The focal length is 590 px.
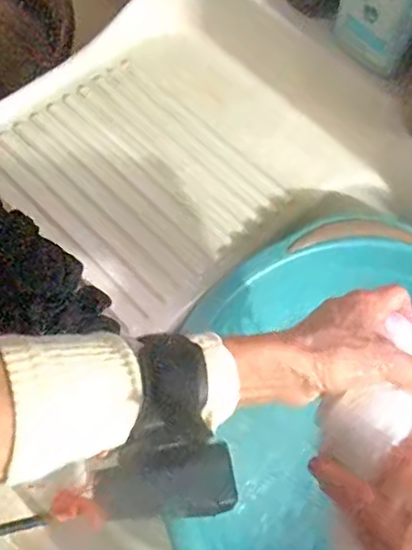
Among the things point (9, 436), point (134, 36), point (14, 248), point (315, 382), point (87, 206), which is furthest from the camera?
point (134, 36)

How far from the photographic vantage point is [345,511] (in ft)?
1.20

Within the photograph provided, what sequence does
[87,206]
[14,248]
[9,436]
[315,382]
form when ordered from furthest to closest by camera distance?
[87,206] > [14,248] > [315,382] > [9,436]

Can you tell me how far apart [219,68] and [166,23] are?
0.08m

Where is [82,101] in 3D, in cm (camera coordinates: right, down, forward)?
(-13.7, -19.2, 64.1)

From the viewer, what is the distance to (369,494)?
14.06 inches

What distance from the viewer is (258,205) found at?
61.1 centimetres

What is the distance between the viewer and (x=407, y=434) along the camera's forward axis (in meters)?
0.37

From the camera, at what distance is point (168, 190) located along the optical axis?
60.7 cm

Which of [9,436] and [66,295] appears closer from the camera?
[9,436]

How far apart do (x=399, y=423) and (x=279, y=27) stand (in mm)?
430

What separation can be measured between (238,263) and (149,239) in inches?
3.62

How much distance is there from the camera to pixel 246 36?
62.5 cm

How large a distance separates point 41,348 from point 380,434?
0.21 metres

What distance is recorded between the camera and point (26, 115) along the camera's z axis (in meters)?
0.61

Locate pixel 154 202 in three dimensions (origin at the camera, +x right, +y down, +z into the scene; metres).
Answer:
(-0.053, -0.075, 0.600)

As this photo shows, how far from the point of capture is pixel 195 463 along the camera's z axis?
30.8 cm

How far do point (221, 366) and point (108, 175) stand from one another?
33.9cm

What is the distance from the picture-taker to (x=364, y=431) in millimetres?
374

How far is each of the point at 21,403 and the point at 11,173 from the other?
36.4 centimetres

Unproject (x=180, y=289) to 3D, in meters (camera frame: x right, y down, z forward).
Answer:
(-0.025, 0.013, 0.566)

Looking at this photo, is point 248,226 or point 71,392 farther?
point 248,226

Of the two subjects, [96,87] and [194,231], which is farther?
[96,87]
